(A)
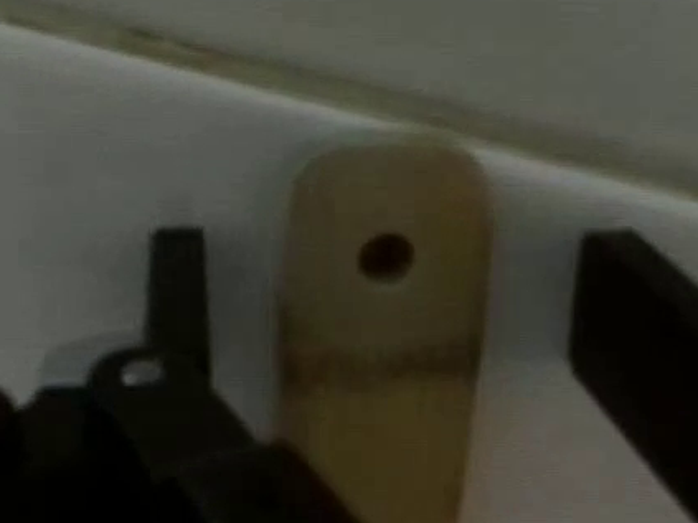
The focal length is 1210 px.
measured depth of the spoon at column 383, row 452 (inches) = 6.9
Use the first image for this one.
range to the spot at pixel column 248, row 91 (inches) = 6.4
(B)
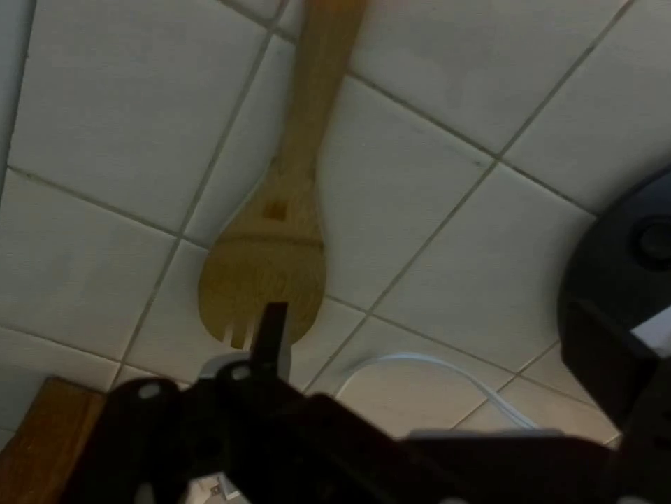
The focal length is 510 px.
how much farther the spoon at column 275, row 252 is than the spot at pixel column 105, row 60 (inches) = 1.9
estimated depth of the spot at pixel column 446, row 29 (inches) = 7.9
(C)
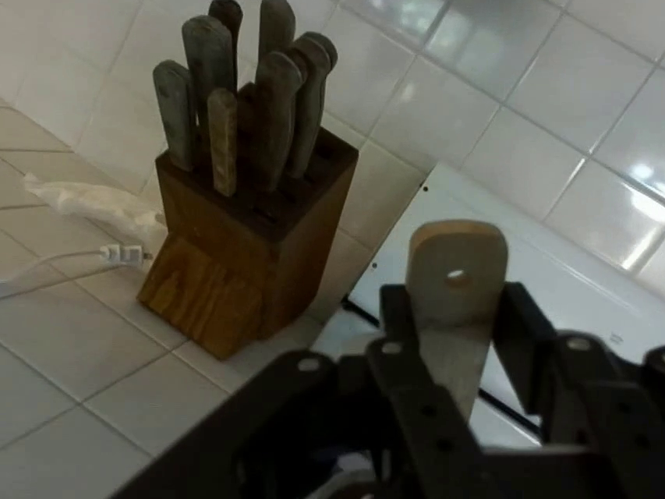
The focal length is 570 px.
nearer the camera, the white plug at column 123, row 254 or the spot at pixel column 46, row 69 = white plug at column 123, row 254
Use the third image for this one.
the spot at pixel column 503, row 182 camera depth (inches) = 24.9
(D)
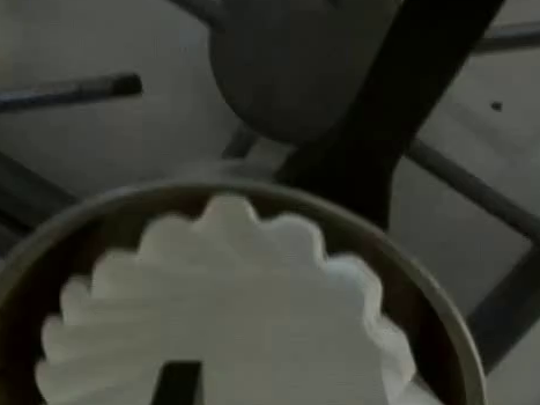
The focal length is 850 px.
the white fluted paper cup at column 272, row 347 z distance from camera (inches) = 10.1
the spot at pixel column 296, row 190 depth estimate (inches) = 8.7
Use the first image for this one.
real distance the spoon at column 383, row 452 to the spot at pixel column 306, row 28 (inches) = 2.4
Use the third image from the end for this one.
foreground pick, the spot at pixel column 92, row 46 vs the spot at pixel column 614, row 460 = spot at pixel column 614, row 460
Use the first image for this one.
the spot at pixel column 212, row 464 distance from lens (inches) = 4.0
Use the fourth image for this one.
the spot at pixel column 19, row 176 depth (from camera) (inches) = 12.9
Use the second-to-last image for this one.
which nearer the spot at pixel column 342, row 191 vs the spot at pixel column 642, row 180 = spot at pixel column 342, row 191
